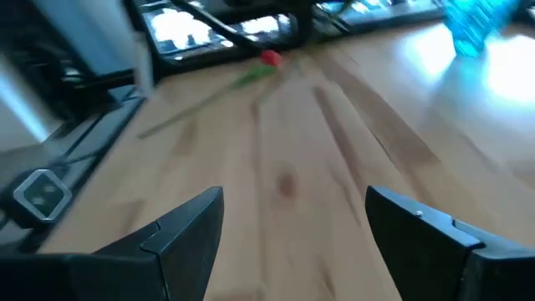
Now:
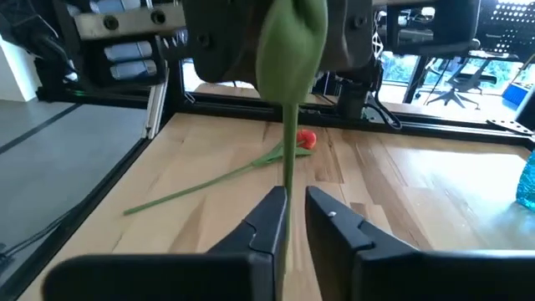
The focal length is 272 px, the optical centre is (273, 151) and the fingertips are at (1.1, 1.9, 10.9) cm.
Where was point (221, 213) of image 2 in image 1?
[209, 126]
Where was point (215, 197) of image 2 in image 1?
[203, 117]
